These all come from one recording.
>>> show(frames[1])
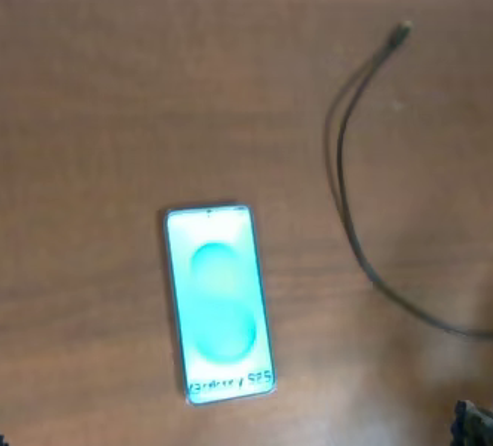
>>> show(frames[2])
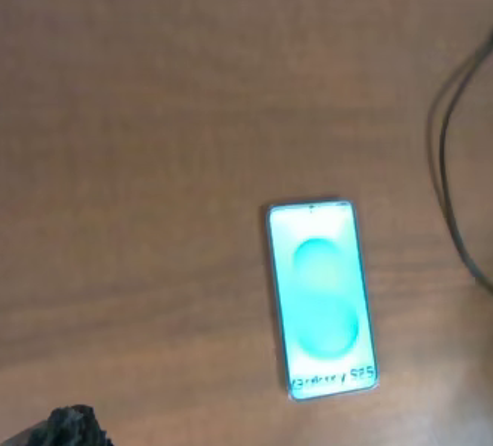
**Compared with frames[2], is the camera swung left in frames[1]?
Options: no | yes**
no

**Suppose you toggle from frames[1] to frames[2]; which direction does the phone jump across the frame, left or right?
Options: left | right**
right

